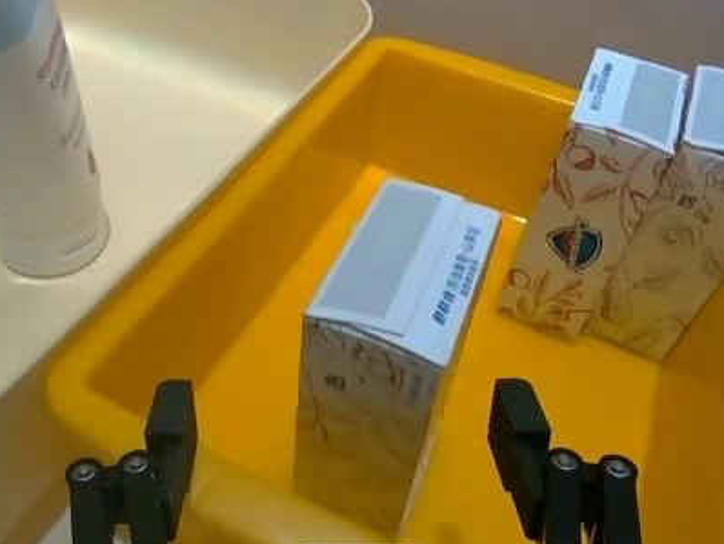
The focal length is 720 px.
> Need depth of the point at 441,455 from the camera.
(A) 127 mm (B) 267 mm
(B)
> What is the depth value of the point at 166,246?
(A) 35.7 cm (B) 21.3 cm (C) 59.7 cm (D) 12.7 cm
(B)
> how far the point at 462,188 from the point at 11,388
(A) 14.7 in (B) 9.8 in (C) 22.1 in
(B)
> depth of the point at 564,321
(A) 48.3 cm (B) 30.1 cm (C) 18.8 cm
(B)
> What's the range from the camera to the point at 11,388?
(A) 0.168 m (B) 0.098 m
(A)
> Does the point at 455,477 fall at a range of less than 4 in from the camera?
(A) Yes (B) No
(B)
